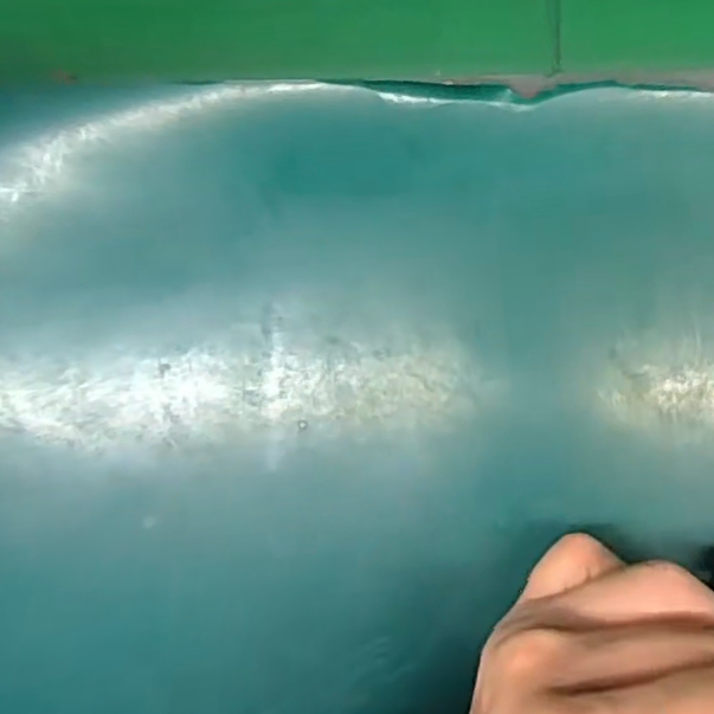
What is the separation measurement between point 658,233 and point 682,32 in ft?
0.298

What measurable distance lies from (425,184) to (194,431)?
4.91 inches

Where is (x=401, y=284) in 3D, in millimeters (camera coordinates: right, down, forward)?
(18, -28, 266)

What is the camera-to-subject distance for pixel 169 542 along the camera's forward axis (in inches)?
11.43

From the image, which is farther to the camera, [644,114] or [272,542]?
[272,542]

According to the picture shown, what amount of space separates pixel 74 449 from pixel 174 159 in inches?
4.49

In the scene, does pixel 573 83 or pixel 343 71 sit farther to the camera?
pixel 343 71

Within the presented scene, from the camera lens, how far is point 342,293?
0.271m

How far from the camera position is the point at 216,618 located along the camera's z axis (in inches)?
11.26

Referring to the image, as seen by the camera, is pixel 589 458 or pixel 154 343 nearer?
pixel 589 458

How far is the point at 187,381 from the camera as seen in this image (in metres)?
0.285

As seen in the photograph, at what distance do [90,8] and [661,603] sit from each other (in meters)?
0.305

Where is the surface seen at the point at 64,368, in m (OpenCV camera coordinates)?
(-0.106, 0.002, 0.294)

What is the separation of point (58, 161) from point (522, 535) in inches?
8.76

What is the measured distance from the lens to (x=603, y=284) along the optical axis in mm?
256

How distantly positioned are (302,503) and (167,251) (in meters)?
0.107

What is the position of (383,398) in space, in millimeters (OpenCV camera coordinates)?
(11, 14, 270)

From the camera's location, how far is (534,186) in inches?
10.12

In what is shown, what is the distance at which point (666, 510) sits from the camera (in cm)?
25.0

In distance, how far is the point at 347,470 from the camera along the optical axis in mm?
274

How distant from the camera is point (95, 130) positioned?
0.940 feet
